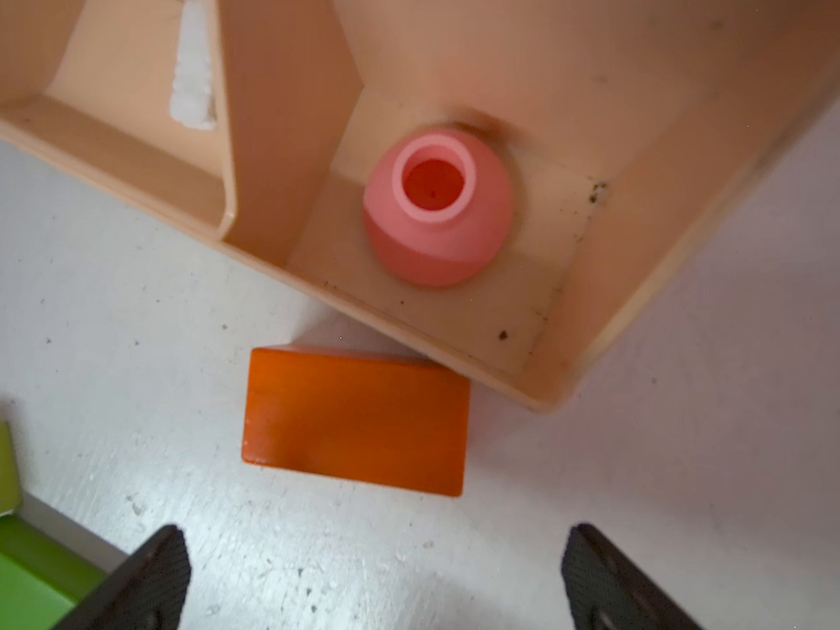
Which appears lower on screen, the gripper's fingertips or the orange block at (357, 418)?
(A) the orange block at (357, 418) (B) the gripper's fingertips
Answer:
(B)
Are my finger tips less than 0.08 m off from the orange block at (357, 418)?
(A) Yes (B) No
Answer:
(A)
